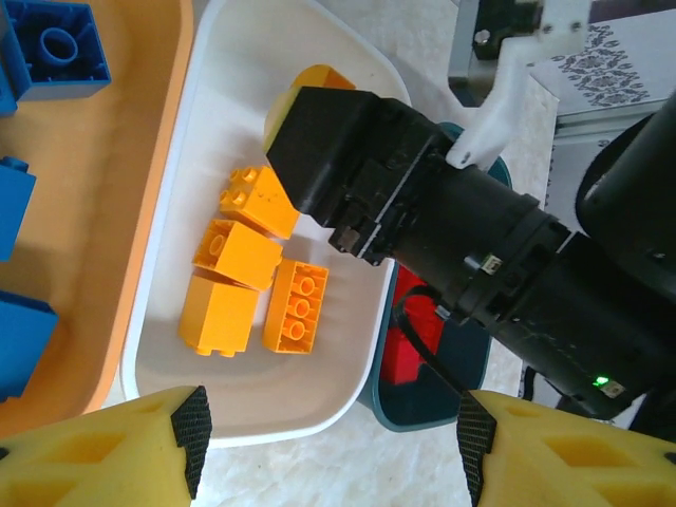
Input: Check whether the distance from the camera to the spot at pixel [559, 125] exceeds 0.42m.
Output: Yes.
